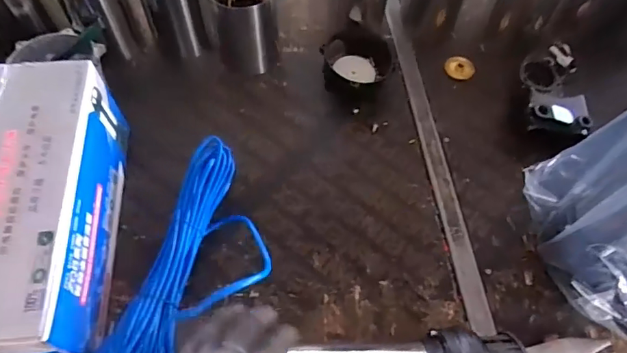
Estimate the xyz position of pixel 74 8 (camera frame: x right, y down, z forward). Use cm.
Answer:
(-42.2, -29.7, 82.6)

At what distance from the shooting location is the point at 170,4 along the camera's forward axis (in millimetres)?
855

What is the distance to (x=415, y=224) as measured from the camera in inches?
30.29

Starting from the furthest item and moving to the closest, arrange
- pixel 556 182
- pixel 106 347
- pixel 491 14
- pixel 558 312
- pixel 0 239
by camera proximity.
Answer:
pixel 491 14
pixel 556 182
pixel 558 312
pixel 106 347
pixel 0 239

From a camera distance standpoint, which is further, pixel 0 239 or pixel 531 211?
pixel 531 211

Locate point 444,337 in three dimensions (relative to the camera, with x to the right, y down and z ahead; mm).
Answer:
(153, 189, 547)

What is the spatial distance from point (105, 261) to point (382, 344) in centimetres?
41.5

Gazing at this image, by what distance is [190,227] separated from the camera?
2.272ft

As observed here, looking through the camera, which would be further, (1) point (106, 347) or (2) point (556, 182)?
(2) point (556, 182)

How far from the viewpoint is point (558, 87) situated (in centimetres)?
88.0

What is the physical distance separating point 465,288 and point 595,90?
62.0 cm

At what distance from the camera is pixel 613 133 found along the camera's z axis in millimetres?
597

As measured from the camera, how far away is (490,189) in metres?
0.797

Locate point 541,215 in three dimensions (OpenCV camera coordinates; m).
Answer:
(0.360, 0.061, 0.740)

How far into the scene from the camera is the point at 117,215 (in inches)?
28.80

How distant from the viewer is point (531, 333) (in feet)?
2.213

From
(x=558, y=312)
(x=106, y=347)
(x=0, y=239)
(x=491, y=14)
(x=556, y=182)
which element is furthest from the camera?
(x=491, y=14)

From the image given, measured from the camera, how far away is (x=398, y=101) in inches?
35.05

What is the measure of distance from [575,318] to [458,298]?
0.168 meters

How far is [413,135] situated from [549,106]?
23.7 centimetres

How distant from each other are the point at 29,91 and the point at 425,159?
2.039 feet

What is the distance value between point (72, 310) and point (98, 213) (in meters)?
0.149

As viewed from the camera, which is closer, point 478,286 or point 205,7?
point 478,286
